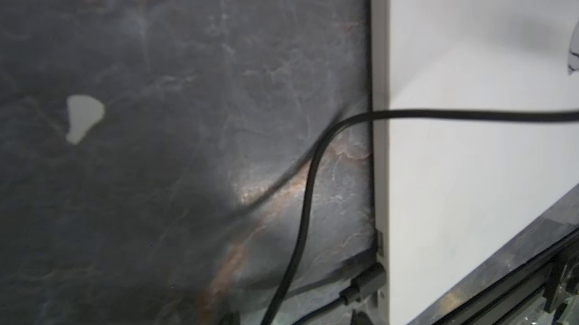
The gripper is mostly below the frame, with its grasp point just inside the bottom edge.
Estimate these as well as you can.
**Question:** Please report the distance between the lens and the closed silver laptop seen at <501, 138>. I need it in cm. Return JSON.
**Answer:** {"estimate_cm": 13.8}

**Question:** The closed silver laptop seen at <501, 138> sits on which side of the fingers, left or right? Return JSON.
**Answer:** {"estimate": "right"}

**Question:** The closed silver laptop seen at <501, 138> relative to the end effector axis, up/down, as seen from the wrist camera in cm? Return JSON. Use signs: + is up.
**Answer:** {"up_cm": 3.7}

